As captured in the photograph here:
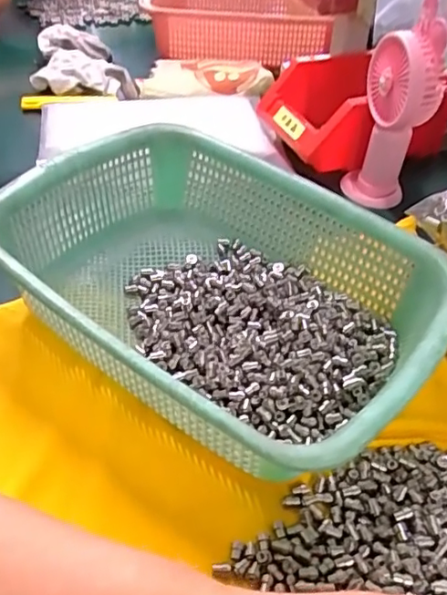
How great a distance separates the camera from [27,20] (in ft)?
3.461

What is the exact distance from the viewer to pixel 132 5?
3.485 feet

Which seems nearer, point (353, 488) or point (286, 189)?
point (353, 488)

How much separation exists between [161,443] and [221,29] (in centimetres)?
61.8

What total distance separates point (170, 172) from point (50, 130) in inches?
10.30

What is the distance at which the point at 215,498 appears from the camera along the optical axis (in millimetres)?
328

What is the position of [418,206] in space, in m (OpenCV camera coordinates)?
(0.144, -0.066, 0.439)

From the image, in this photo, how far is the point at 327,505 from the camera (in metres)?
0.329

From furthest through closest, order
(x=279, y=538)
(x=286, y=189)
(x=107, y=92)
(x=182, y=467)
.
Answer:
(x=107, y=92) > (x=286, y=189) > (x=182, y=467) > (x=279, y=538)

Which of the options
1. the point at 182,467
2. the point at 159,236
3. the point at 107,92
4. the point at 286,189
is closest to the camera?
the point at 182,467

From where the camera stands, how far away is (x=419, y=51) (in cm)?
48.7

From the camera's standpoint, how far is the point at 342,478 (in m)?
0.341

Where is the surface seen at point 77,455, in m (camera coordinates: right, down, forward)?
(-0.089, 0.097, 0.345)

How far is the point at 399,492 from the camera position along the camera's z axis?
0.328 metres

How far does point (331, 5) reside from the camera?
2.043 feet

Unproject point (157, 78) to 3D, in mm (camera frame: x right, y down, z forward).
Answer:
(-86, -280, 770)

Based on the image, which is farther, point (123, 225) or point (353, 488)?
point (123, 225)

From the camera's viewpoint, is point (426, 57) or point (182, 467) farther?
point (426, 57)

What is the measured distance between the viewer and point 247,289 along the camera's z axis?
441 millimetres

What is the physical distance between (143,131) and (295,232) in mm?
147

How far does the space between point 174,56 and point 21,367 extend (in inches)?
22.98

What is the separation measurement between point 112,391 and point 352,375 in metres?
0.159

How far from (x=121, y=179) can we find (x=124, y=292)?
10.1 cm
